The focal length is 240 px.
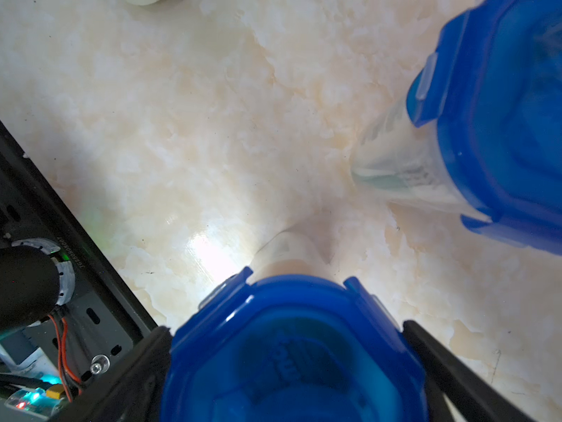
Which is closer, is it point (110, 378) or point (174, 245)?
point (110, 378)

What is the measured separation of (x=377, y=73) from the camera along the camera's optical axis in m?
0.211

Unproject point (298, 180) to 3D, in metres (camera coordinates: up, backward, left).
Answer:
(0.027, -0.218, -0.016)

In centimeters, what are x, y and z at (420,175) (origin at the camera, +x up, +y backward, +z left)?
(1.5, -10.4, -6.3)

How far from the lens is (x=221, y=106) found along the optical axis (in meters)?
0.216

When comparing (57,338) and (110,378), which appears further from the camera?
(57,338)

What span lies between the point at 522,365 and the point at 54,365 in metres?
0.430

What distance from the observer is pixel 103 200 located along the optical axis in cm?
22.3

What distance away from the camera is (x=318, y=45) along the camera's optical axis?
211mm

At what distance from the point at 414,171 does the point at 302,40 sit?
6.69 inches

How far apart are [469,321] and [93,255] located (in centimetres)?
35.6

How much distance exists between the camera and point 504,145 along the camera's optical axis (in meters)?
0.071

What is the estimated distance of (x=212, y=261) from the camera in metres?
0.224

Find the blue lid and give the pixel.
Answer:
[294,361]

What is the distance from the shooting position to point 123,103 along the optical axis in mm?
218

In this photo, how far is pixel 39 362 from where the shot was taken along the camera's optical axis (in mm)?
227

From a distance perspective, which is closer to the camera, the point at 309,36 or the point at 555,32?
the point at 555,32

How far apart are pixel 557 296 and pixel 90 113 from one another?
46.5 centimetres
